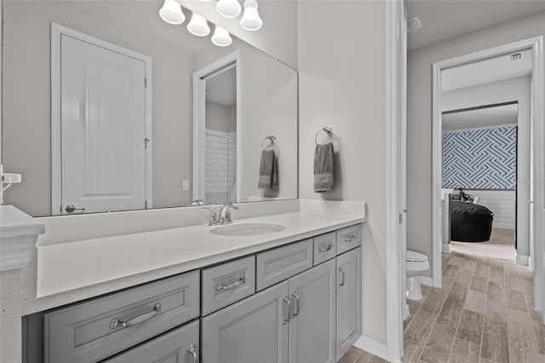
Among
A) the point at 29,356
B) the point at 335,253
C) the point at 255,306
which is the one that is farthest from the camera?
the point at 335,253

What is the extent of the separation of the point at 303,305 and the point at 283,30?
1.95 meters

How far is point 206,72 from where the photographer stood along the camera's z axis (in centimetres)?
161

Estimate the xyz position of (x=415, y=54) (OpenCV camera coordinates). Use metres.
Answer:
(1.55, -1.38, 2.99)

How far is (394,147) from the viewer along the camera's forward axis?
1691 millimetres

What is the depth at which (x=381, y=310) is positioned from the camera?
1.74 m

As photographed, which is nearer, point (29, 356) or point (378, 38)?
point (29, 356)

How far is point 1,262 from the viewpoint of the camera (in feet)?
1.39

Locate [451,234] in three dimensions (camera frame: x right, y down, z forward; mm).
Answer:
(3149, 935, 4852)

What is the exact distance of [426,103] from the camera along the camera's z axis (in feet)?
9.30

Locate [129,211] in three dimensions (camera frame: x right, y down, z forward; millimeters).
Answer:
(-647, 136, 1245)

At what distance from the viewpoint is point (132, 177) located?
4.17ft

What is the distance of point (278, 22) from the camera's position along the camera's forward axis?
211 cm

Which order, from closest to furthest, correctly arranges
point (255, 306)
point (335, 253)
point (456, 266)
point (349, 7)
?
1. point (255, 306)
2. point (335, 253)
3. point (349, 7)
4. point (456, 266)

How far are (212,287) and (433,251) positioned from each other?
2.65 meters

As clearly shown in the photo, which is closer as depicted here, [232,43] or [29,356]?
[29,356]

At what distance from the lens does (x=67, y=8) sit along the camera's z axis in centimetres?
110

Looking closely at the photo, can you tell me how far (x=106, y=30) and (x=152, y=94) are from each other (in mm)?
310

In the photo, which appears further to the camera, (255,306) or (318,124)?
(318,124)

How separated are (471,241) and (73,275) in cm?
572

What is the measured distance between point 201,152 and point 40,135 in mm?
724

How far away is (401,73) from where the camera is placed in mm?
1801

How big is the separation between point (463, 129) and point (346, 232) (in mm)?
6931
